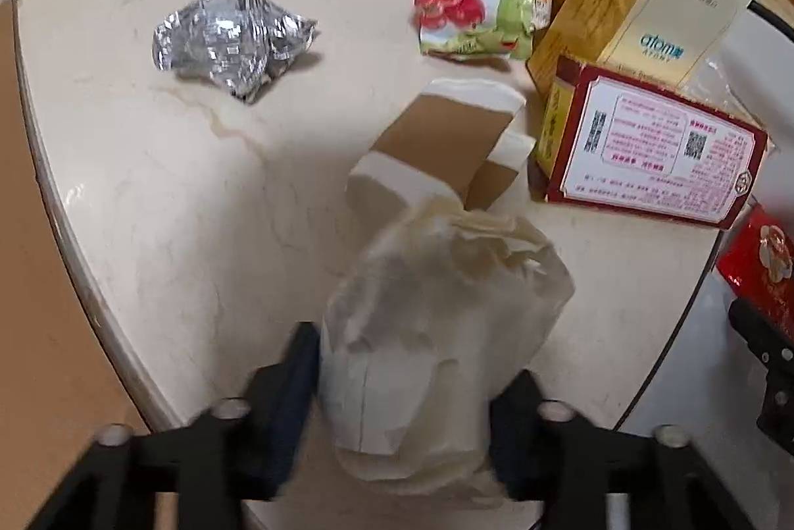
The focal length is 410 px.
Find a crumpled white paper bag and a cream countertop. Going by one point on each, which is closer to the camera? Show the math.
Crumpled white paper bag: at (442, 333), depth: about 8.3 cm
Cream countertop: at (179, 195), depth: about 14.2 cm
Comparison: 8.3 < 14.2
Answer: crumpled white paper bag
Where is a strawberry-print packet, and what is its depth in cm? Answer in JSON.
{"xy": [477, 12], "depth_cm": 15.6}
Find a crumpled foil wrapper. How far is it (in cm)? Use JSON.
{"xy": [231, 38], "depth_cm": 14.2}
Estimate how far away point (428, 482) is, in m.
0.08
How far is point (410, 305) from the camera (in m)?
0.09
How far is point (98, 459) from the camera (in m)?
0.06
